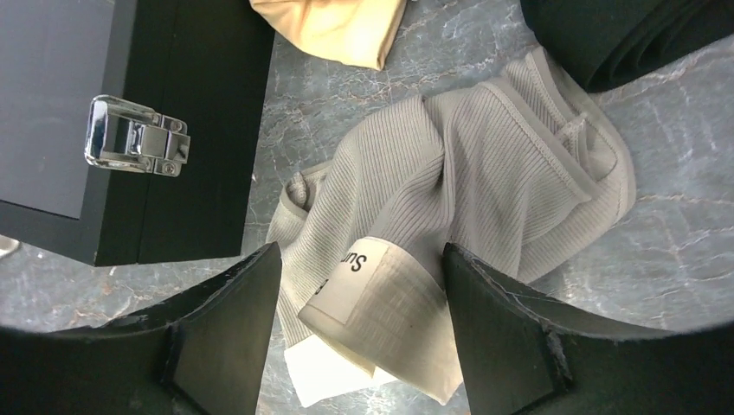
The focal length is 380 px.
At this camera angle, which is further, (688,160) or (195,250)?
(195,250)

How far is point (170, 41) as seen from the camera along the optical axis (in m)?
0.19

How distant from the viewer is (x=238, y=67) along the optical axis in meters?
0.23

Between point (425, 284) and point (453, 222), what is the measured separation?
0.098 feet

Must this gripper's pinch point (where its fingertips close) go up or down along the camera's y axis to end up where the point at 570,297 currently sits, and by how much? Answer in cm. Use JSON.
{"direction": "down", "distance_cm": 2.6}

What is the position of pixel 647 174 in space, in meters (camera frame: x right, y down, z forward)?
(0.129, -0.016, 0.170)

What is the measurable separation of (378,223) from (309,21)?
0.17 metres

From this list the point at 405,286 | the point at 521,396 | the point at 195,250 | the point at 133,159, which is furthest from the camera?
the point at 195,250

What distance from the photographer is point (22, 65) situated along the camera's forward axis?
27.7 centimetres

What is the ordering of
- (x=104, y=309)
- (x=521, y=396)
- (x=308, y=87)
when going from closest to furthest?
(x=521, y=396), (x=308, y=87), (x=104, y=309)

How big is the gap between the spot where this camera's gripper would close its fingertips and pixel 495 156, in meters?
0.07

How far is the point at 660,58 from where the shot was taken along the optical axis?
16.0 centimetres

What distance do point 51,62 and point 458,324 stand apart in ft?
1.05

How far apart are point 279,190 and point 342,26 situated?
0.365ft

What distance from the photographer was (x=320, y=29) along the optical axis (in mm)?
235

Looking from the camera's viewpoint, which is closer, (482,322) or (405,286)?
(482,322)

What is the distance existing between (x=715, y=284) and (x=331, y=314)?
16.4 centimetres

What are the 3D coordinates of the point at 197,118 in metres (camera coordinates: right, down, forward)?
(-0.095, -0.051, 0.212)

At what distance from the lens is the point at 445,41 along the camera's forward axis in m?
0.21

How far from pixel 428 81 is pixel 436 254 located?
0.12 meters

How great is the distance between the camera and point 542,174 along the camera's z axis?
0.15 meters

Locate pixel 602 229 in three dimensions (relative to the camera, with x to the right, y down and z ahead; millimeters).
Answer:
(105, 9, 165)

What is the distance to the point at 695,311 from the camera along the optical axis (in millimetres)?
160

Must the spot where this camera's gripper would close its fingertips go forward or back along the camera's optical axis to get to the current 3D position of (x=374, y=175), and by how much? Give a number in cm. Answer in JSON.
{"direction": "forward", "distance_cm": 2.3}

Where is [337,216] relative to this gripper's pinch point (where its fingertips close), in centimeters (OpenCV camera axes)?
(-1.2, -1.3, 3.9)

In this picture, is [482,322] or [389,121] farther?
[389,121]

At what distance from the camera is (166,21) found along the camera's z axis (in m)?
0.19
